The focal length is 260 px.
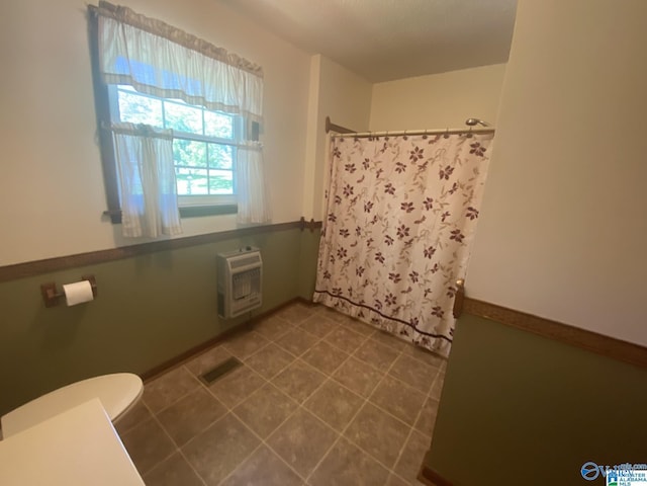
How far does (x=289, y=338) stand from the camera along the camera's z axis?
222 centimetres

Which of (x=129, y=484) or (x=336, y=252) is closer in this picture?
(x=129, y=484)

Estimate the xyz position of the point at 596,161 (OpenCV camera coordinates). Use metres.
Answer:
(0.82, -0.24, 0.79)

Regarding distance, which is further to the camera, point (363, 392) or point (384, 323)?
point (384, 323)

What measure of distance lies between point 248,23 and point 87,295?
1.92 meters

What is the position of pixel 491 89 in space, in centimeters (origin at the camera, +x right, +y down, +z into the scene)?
(144, -131, 225)

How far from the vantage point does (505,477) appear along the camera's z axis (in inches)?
42.0

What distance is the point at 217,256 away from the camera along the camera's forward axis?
76.7 inches

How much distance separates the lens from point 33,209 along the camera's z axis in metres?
1.17

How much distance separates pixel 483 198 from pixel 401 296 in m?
1.47

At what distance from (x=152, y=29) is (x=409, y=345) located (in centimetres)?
269

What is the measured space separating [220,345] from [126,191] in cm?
131

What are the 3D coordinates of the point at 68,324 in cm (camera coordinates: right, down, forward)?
(-129, 41, 133)

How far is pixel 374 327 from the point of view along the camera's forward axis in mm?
2477

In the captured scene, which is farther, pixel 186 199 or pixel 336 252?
pixel 336 252

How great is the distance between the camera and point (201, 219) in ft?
5.91

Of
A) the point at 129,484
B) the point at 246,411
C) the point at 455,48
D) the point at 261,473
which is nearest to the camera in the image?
the point at 129,484

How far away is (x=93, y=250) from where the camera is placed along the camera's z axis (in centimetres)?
135

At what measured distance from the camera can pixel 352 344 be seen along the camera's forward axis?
2.20 meters

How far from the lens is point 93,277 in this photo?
1.36 m

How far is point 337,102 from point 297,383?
7.89 ft

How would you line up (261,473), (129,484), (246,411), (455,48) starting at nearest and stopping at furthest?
1. (129,484)
2. (261,473)
3. (246,411)
4. (455,48)

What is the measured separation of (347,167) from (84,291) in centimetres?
201
